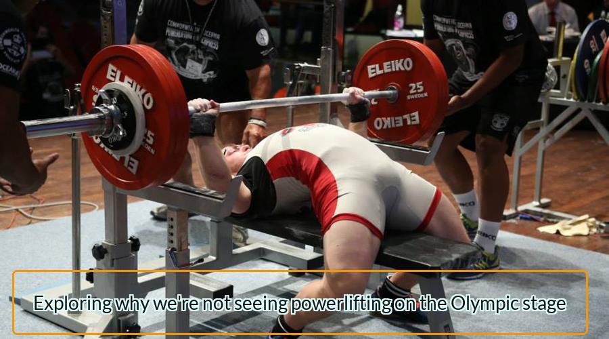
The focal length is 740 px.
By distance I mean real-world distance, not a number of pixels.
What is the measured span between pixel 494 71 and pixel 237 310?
1595mm

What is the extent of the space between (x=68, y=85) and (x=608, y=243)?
16.0ft

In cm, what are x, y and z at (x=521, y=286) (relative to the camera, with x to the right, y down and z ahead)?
(100, 54, 344)

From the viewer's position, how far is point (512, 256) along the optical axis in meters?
3.85

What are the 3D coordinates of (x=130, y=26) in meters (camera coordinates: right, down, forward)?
(-1.72, -1.41, 7.34)

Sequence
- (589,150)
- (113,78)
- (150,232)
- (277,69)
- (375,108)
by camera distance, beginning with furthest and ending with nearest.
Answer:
(277,69) → (589,150) → (150,232) → (375,108) → (113,78)

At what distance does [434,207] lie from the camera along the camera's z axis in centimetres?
264

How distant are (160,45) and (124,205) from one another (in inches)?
57.1

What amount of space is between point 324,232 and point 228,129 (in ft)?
4.68

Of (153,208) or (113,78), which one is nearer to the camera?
(113,78)

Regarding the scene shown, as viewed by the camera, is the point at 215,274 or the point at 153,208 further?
the point at 153,208

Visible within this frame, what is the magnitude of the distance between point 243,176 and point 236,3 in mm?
1301

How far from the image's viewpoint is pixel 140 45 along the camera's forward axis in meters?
2.23

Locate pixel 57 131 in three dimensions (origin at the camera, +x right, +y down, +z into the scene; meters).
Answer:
(-0.70, -0.11, 2.10)

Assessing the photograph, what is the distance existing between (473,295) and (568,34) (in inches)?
203

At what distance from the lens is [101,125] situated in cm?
220

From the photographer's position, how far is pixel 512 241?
4090mm

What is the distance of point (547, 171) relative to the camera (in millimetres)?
5848

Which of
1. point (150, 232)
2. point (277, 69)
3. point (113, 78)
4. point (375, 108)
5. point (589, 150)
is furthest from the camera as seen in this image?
point (277, 69)

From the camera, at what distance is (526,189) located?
5242mm

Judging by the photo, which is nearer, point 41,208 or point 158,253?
point 158,253

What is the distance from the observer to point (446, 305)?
2.46 meters

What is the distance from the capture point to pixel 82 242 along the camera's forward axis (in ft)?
12.3
